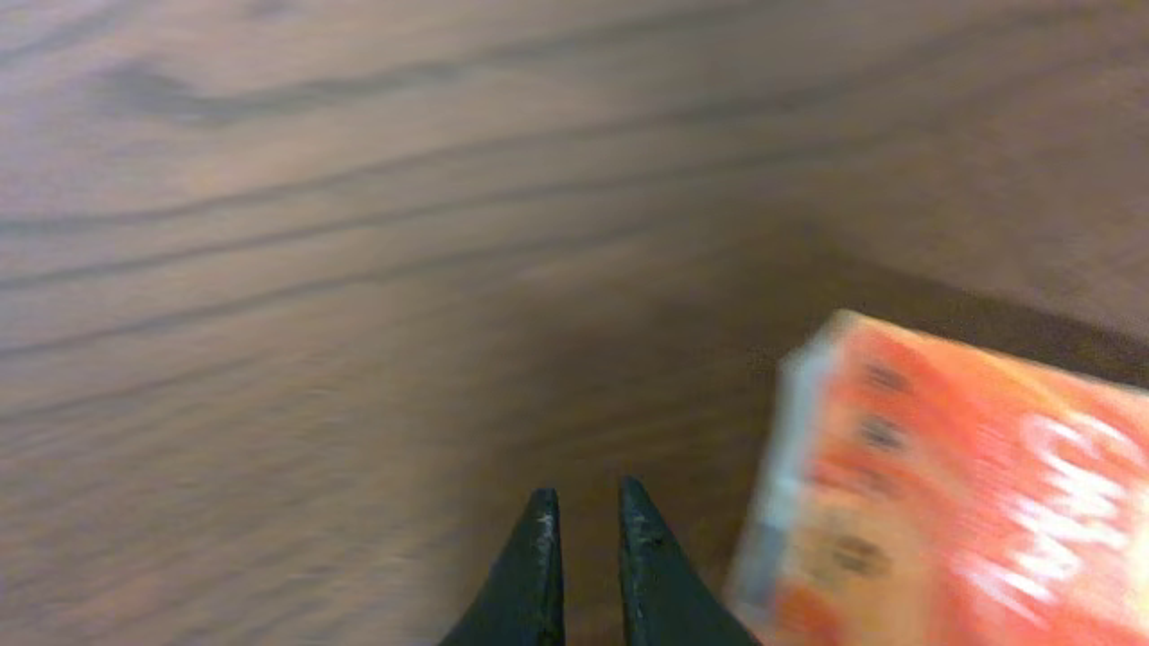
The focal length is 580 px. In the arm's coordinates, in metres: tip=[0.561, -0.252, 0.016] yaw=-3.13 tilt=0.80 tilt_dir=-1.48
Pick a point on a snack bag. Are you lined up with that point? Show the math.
Snack bag: pixel (947, 526)
Going straight down, the gripper lands at: (576, 536)
Error right in the picture ≈ 0.055 m
Error up in the picture ≈ 0.001 m
Picture right, in the arm's axes = (cos(yaw), sin(yaw)) = (cos(-3.13), sin(-3.13)) = (-1.000, -0.012)
Picture up, in the arm's axes = (-sin(yaw), cos(yaw)) = (0.012, -1.000)
Move = error right × picture right + error up × picture up = 0.055 × (-1.000, -0.012) + 0.001 × (0.012, -1.000) = (-0.055, -0.002) m
Goal = tip + move = (0.561, -0.252) + (-0.055, -0.002) = (0.506, -0.254) m
Distance to move = √((-0.055)² + (-0.002)²) = 0.055 m
Lined up (within 0.02 m)? 0.055 ≥ 0.02, so no
